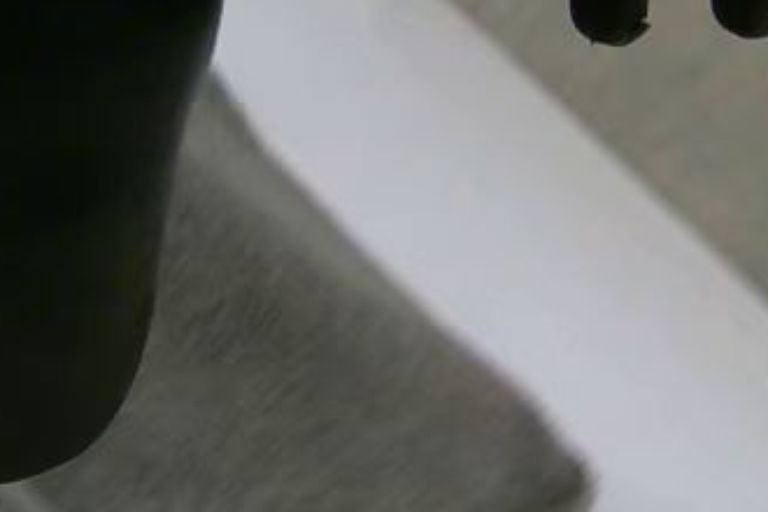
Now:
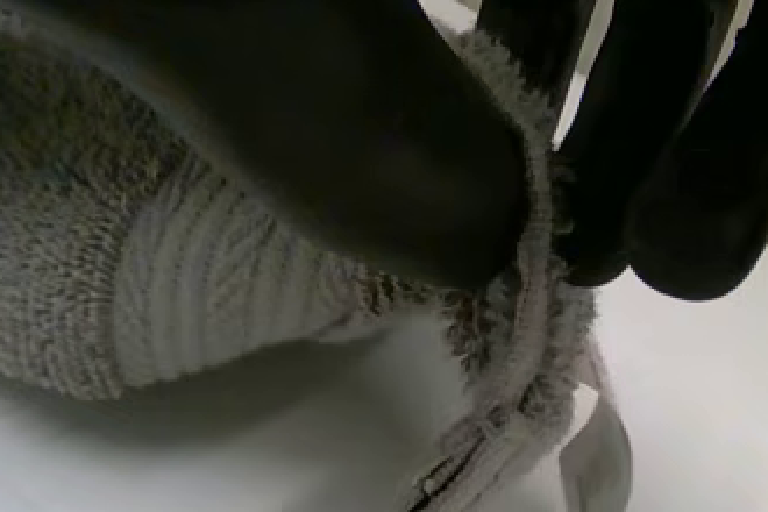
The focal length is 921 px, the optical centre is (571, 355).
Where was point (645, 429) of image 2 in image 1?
out of view
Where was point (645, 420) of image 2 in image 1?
out of view
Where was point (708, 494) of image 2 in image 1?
out of view
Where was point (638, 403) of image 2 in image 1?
out of view
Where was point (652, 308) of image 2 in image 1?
out of view
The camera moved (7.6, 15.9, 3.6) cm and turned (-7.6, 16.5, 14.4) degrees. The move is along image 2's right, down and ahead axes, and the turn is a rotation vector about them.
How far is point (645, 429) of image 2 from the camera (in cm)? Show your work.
Match in image 1: out of view, so can't triangulate
Depth by eye ≈ 27.8 cm
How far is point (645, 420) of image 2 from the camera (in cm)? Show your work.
Match in image 1: out of view, so can't triangulate
Depth by eye ≈ 28.3 cm
